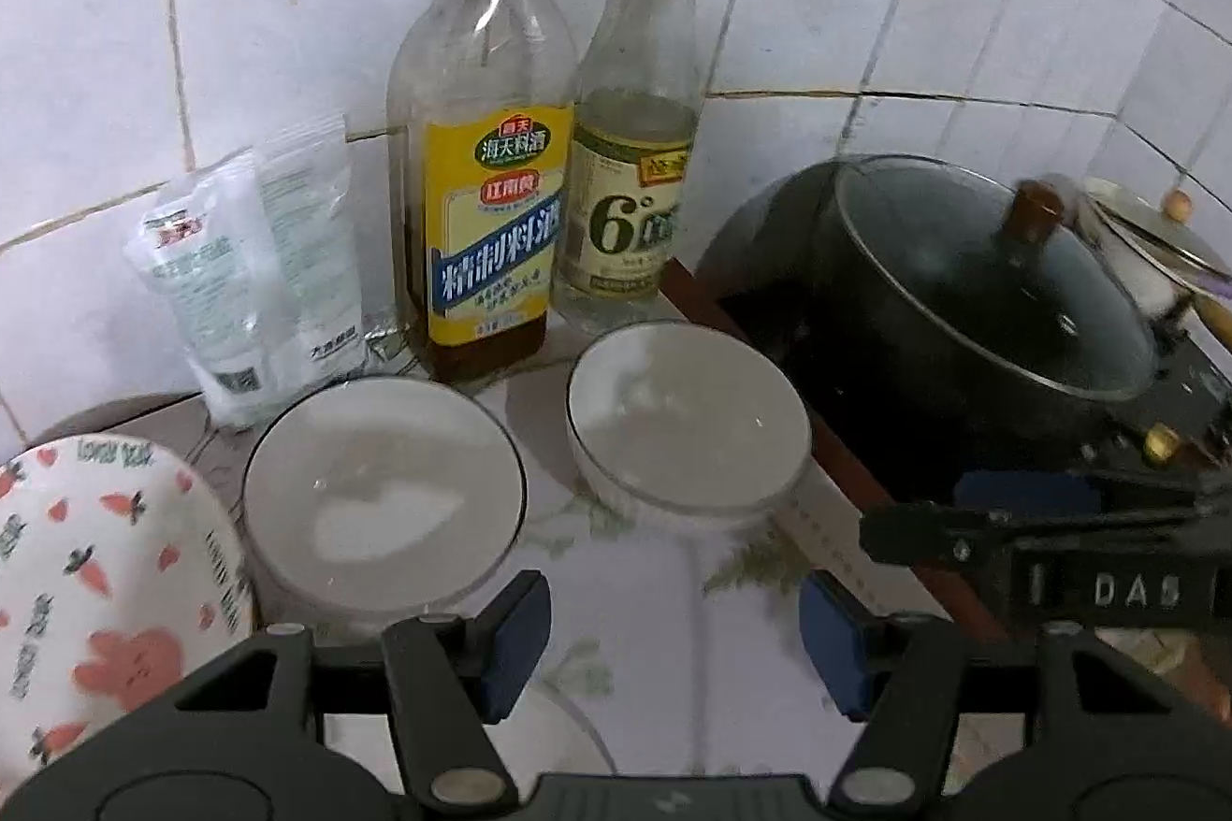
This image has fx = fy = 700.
### Scanning the photo from its right edge to its left, does the centre come after or before the bunny-and-carrot plate at <80, 581>?
before

### If the bunny-and-carrot plate at <80, 581> were pushed sideways toward the image's middle, would it go left or right?
right

